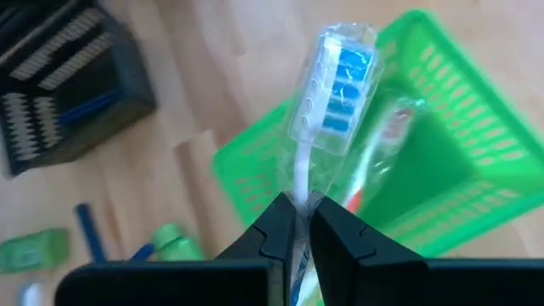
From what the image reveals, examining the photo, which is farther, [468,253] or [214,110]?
[214,110]

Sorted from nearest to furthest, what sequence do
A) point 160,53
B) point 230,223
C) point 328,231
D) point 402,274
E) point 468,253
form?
1. point 402,274
2. point 328,231
3. point 468,253
4. point 230,223
5. point 160,53

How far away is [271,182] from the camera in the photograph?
7.02 inches

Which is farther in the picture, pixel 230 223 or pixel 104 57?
pixel 104 57

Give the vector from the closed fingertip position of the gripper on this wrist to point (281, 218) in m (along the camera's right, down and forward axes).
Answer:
(-0.009, 0.000, -0.031)

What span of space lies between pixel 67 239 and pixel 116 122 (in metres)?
0.144

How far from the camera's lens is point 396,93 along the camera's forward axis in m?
0.179

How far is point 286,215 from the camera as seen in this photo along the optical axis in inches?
3.18

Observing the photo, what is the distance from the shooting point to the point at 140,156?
268mm

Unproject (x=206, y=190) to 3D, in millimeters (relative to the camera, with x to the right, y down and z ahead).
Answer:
(-61, 33, 241)

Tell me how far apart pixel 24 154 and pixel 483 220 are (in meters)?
0.365

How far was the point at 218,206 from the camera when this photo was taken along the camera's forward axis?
9.30 inches

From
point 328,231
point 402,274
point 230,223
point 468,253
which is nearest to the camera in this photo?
point 402,274

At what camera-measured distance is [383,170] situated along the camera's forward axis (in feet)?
0.601

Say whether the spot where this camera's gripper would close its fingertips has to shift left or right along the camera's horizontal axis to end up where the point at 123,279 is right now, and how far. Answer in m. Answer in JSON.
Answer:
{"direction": "left", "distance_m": 0.030}

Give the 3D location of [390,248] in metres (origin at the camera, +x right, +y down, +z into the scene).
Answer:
(0.026, 0.022, 0.062)

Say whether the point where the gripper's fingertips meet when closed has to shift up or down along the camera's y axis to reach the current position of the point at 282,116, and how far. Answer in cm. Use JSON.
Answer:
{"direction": "up", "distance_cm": 4.1}

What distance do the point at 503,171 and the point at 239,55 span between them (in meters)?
0.204

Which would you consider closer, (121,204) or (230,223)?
(230,223)

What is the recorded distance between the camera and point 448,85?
0.488 ft

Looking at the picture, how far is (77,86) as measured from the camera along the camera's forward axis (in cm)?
29.4

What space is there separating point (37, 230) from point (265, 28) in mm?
336

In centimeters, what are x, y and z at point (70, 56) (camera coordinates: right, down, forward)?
(-20.9, -9.8, 27.5)

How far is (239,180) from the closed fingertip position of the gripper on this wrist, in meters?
0.073

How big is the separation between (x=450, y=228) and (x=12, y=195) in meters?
0.450

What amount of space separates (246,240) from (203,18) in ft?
0.803

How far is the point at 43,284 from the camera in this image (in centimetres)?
29.7
